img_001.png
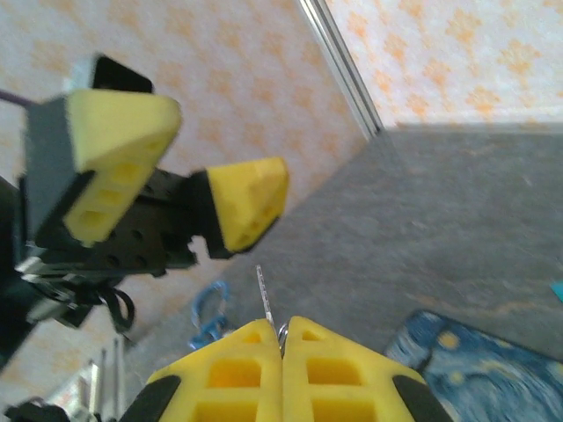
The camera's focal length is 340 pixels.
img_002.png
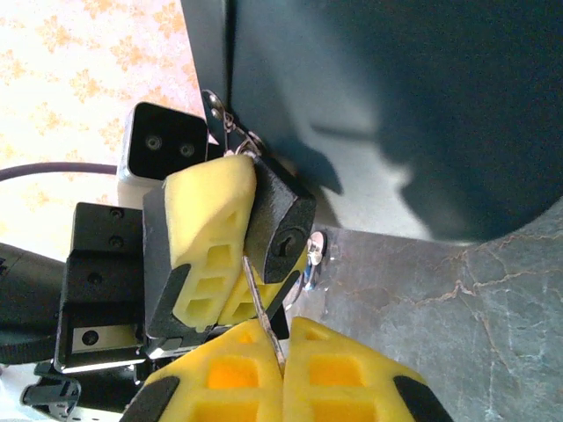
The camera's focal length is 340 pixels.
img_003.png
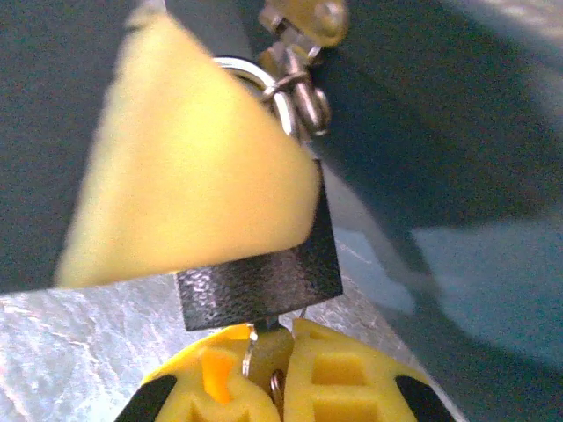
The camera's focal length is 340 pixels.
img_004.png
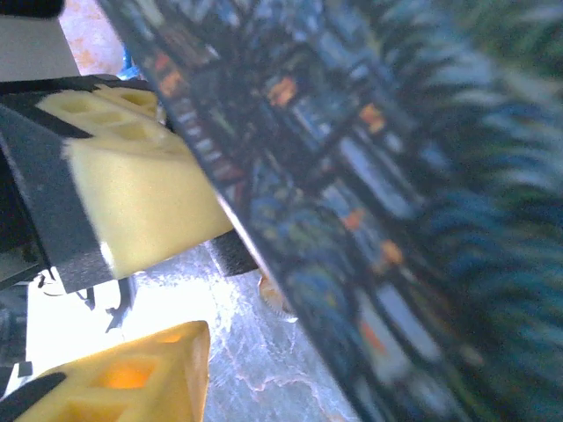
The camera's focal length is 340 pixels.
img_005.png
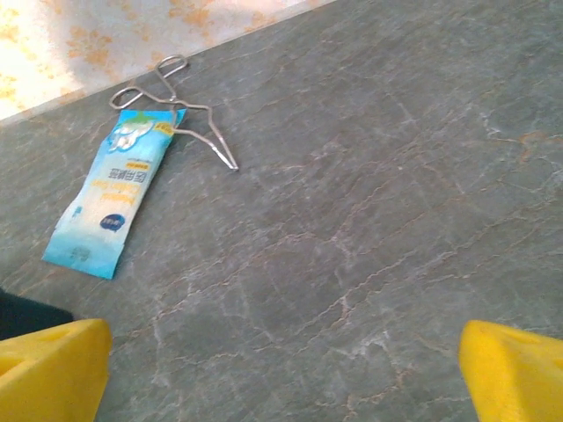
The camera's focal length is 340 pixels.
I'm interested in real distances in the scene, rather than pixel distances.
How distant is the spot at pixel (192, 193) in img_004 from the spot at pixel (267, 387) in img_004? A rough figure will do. 14 centimeters
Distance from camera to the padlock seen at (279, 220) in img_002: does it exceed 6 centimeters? yep
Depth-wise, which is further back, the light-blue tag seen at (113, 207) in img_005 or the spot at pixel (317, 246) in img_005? the light-blue tag seen at (113, 207) in img_005
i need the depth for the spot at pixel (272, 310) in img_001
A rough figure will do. 50 centimeters
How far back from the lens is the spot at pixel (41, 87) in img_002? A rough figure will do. 59 centimeters
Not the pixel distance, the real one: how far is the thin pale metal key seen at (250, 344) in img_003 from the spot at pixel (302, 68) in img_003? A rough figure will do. 6 centimeters
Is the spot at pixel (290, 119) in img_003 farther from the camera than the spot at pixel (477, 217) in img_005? nope
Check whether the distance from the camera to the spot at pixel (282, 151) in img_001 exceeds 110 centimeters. nope
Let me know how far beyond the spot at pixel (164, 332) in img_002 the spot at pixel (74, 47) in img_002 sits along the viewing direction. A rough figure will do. 46 centimeters
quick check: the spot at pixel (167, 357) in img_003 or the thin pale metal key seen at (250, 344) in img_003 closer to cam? the thin pale metal key seen at (250, 344) in img_003
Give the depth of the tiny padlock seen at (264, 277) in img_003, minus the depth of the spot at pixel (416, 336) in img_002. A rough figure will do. -13 centimeters
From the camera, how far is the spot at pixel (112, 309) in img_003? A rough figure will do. 16 centimeters
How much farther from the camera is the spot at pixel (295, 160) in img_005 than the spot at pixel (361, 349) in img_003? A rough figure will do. 22 centimeters
